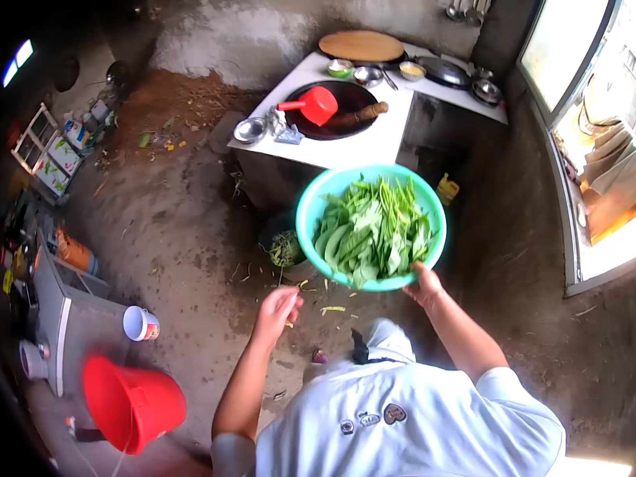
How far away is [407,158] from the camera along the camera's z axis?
1.56m

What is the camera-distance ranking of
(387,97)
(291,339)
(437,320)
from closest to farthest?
1. (437,320)
2. (387,97)
3. (291,339)

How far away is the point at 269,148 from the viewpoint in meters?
0.90

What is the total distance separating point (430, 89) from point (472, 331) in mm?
1206

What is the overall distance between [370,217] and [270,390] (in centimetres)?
127.4

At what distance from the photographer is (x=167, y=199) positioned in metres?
1.76

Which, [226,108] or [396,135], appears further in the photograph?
[226,108]

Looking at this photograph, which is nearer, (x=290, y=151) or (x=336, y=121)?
(x=290, y=151)

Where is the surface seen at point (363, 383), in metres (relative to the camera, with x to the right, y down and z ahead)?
(0.053, 0.188, 0.269)

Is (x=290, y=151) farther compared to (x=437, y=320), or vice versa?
(x=290, y=151)

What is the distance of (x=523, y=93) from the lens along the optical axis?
749 millimetres

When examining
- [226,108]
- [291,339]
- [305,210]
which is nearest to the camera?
[305,210]

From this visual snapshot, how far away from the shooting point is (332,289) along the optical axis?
1.43m

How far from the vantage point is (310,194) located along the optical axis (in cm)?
62.9

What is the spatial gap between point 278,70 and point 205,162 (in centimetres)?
110.4

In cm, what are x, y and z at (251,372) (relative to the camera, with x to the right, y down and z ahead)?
(-11.8, 22.5, 35.9)

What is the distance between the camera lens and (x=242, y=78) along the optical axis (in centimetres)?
190.9

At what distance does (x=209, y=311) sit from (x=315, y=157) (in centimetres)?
119.3

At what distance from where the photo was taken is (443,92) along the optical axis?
3.318 ft

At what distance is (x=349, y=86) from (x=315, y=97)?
21.3cm

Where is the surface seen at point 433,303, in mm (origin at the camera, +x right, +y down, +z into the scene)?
(228, 132, 438)

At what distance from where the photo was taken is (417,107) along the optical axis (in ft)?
3.56

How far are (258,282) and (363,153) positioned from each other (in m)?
1.03
